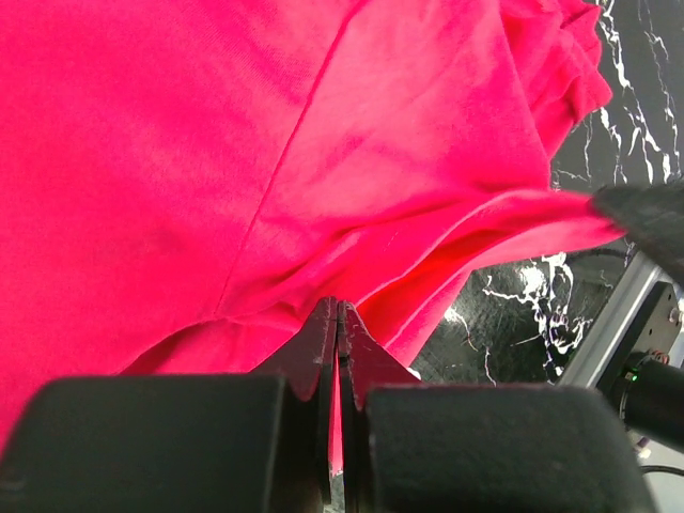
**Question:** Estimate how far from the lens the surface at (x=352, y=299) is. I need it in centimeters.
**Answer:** 16.4cm, roughly.

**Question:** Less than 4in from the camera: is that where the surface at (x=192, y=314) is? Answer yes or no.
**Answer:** no

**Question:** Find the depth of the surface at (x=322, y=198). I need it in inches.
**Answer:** The surface at (x=322, y=198) sits about 6.5in away.

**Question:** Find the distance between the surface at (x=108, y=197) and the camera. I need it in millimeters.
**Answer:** Its depth is about 126mm.

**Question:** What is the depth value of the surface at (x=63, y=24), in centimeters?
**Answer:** Around 11.7cm.

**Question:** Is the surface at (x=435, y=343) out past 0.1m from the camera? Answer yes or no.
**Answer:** yes

